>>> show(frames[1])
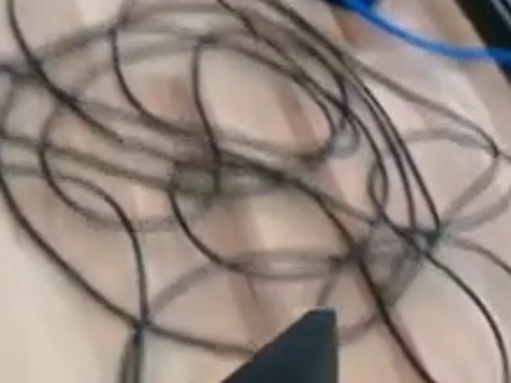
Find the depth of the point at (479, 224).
12.9 inches
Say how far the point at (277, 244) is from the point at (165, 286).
1.9 inches
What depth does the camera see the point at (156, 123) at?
12.1 inches
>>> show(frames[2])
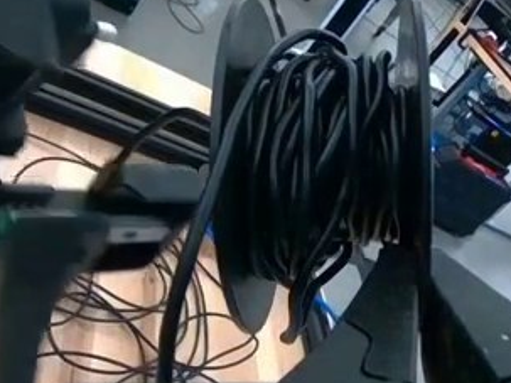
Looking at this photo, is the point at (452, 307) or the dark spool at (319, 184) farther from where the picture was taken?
the dark spool at (319, 184)
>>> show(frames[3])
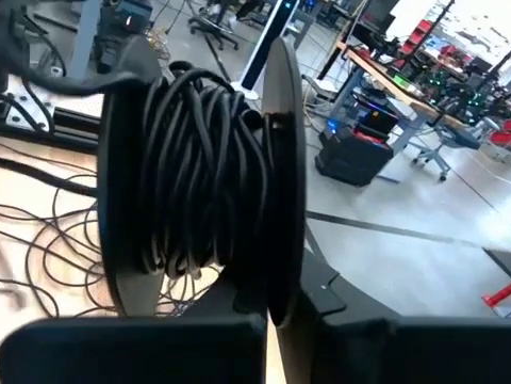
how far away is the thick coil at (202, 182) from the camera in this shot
3.4 inches
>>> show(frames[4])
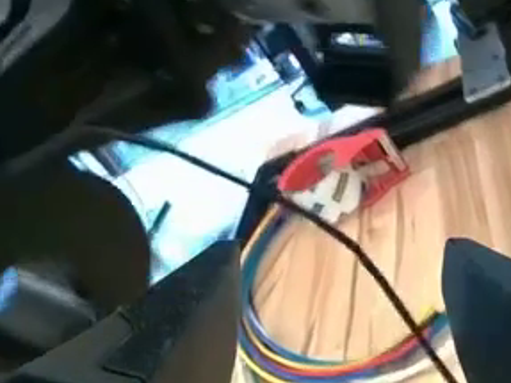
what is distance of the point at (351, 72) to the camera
6.0 inches
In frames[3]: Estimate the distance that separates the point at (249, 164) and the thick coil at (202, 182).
0.5 inches
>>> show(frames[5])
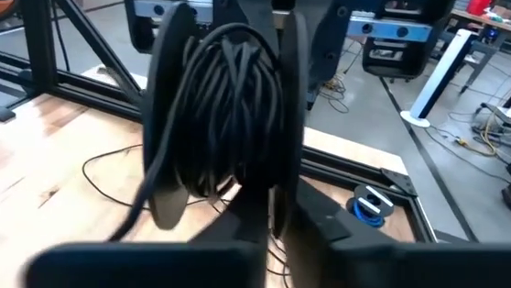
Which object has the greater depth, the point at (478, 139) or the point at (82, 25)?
the point at (478, 139)
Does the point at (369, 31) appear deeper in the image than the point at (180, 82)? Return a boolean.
true
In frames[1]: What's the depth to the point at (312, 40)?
14.8 inches
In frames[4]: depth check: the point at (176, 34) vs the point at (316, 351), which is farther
the point at (316, 351)
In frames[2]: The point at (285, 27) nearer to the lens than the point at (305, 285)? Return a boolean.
false
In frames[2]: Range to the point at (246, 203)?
4.6 inches
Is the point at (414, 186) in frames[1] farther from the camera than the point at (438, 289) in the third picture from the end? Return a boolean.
false
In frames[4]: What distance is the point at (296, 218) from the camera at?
26.6 inches
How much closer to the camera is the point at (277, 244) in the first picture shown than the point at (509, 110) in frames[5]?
112.7 inches
